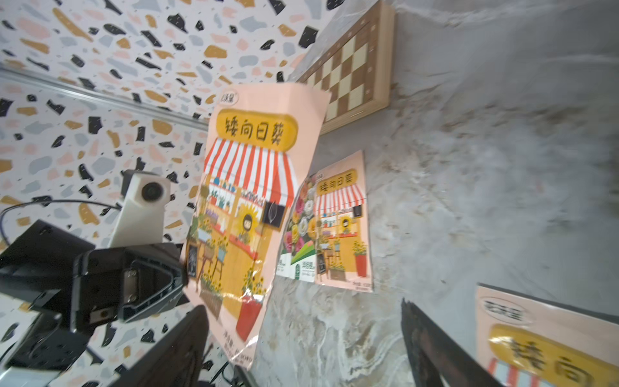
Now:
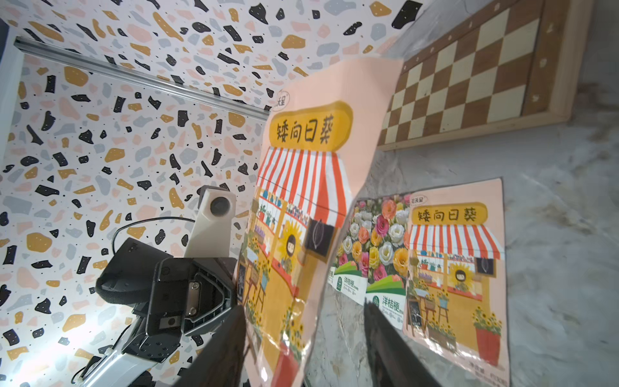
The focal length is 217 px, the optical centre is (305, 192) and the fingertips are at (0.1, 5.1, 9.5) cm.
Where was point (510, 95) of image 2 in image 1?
[357, 91]
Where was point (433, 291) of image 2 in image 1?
[331, 241]
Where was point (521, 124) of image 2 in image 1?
[367, 110]
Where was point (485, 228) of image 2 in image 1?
[356, 185]
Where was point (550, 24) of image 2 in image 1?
[371, 46]
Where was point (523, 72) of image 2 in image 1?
[362, 76]
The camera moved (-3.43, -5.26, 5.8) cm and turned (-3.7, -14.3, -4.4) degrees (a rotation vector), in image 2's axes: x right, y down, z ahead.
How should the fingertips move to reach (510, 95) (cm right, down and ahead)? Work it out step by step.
Same point in image 1: (357, 91)
Lens distortion: small
Corrected for the turn = (357, 91) rotated by (3.7, 14.3, 4.4) degrees = (432, 69)
Shift in x = 432 − 510 = -78 px
Pixels from centre = 432 − 305 = 127 px
Depth = (focal length × move right − pixels from centre × move ahead) / shift = (217 × (-3.43) − 127 × 5.8) / (-78) = (-744.31 − 736.6) / (-78) = -1480.91 / (-78) = 19.0 cm
Right of the camera ≈ 18.1 cm
Down from the camera ≈ -7.9 cm
From the fingertips = (right, down, depth) − fingertips = (18.1, -7.9, 19.0) − (0.1, 5.1, 9.5) = (18.0, -13.0, 9.5) cm
Between the fingers? no
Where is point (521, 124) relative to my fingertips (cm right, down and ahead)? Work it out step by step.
Same point in image 1: (367, 110)
Lens distortion: small
Corrected for the turn = (367, 110) rotated by (3.7, 14.3, 4.4) degrees = (442, 91)
Shift in x = 442 − 521 = -79 px
Pixels from centre = 442 − 305 = 137 px
Depth = (focal length × move right − pixels from centre × move ahead) / shift = (217 × (-3.43) − 137 × 5.8) / (-79) = (-744.31 − 794.6) / (-79) = -1538.91 / (-79) = 19.5 cm
Right of the camera ≈ 19.5 cm
Down from the camera ≈ -5.7 cm
From the fingertips = (right, down, depth) − fingertips = (19.5, -5.7, 19.5) − (0.1, 5.1, 9.5) = (19.4, -10.8, 10.0) cm
Between the fingers? no
